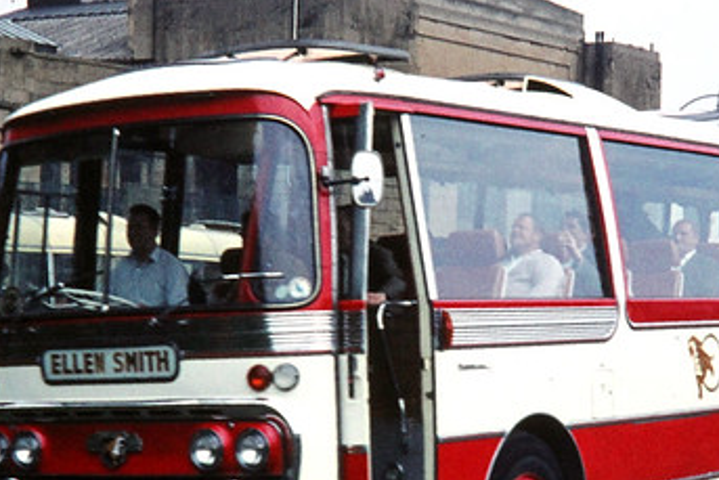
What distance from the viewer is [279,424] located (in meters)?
8.17

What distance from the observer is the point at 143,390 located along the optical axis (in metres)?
8.50

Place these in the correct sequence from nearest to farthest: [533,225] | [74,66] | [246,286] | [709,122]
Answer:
[246,286] → [533,225] → [709,122] → [74,66]

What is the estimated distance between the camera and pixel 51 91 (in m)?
44.1

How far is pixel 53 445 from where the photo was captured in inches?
345

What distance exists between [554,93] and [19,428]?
3.92 metres

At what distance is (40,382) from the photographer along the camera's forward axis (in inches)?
348

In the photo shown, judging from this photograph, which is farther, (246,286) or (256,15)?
(256,15)

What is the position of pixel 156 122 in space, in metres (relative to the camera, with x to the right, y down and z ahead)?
(-0.98, -0.56, 8.74)

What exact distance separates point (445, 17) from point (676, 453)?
50.8 metres

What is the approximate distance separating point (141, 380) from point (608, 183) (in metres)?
3.53

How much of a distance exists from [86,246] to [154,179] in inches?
18.4

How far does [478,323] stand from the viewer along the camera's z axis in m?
9.23

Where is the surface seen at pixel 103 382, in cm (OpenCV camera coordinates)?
(-122, 68, 862)

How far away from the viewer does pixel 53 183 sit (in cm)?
910

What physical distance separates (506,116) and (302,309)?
7.24ft

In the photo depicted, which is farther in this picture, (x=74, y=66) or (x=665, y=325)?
(x=74, y=66)

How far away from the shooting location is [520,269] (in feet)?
32.3

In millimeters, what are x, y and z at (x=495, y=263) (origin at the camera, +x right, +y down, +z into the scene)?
(729, 123, 9634)

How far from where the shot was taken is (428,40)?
193 ft

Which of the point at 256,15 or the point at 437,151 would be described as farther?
the point at 256,15

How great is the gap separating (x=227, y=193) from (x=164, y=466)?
1317 mm

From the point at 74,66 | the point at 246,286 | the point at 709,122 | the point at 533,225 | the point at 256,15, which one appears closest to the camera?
the point at 246,286
